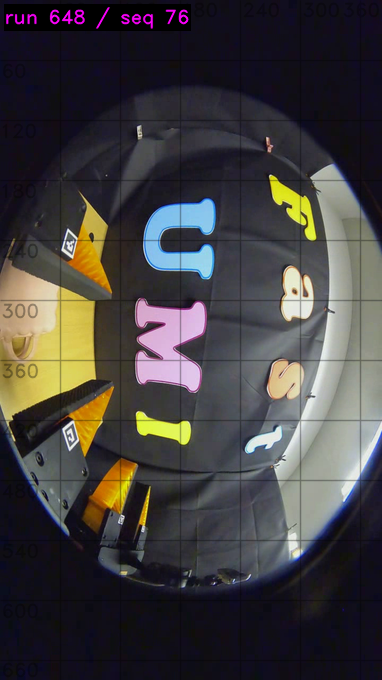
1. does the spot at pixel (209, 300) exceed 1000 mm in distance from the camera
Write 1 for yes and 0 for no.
0
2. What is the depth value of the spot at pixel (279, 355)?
661 mm
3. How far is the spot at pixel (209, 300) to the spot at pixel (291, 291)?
426 mm
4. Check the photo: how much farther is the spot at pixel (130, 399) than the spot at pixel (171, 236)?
159 mm
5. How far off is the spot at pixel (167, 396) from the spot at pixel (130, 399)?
205 mm
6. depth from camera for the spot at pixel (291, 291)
591 mm
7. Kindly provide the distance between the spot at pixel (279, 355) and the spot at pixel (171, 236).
711 mm
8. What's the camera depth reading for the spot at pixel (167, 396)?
696 mm
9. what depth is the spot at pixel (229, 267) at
571 mm
